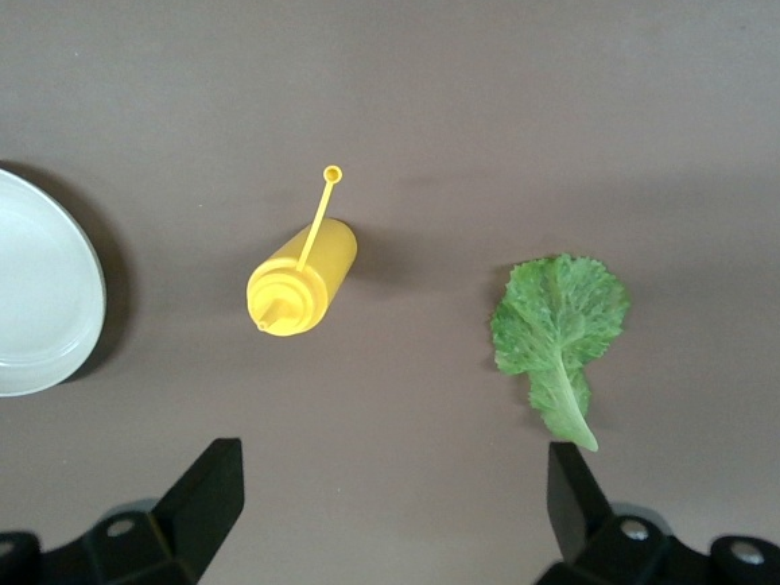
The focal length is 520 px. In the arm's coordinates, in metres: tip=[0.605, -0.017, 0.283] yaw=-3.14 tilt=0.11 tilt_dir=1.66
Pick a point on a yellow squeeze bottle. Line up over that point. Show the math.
Yellow squeeze bottle: at (299, 282)
Spot straight below the gripper: (414, 258)
Gap right in the picture ~ -0.061 m
Gap up in the picture ~ 0.020 m, after correcting for the viewing angle (in raw pixels, the point is below the landing spot)
Picture right, in the arm's axes = (cos(yaw), sin(yaw)) = (cos(-3.14), sin(-3.14)) = (-1.000, -0.002)
Picture up, in the arm's axes = (-sin(yaw), cos(yaw)) = (0.002, -1.000)
Move = gap right * picture right + gap up * picture up = -0.061 * (-1.000, -0.002) + 0.020 * (0.002, -1.000) = (0.061, -0.020) m
Target = tip + move = (0.605, -0.017) + (0.061, -0.020) = (0.666, -0.037) m
Distance to move = sqrt(0.061**2 + (-0.020)**2) = 0.064 m
Lined up to begin with (within 0.02 m)? 0.064 >= 0.02, so no
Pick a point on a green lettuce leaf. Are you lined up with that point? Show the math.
Green lettuce leaf: at (559, 329)
Spot straight below the gripper: (414, 258)
Gap right in the picture ~ 0.122 m
Gap up in the picture ~ -0.059 m
Picture right, in the arm's axes = (cos(yaw), sin(yaw)) = (cos(-3.14), sin(-3.14)) = (-1.000, -0.002)
Picture up, in the arm's axes = (-sin(yaw), cos(yaw)) = (0.002, -1.000)
Move = gap right * picture right + gap up * picture up = 0.122 * (-1.000, -0.002) + (-0.059) * (0.002, -1.000) = (-0.122, 0.059) m
Target = tip + move = (0.605, -0.017) + (-0.122, 0.059) = (0.483, 0.042) m
Distance to move = sqrt((-0.122)**2 + 0.059**2) = 0.136 m
Lined up (within 0.02 m)? 0.136 >= 0.02, so no
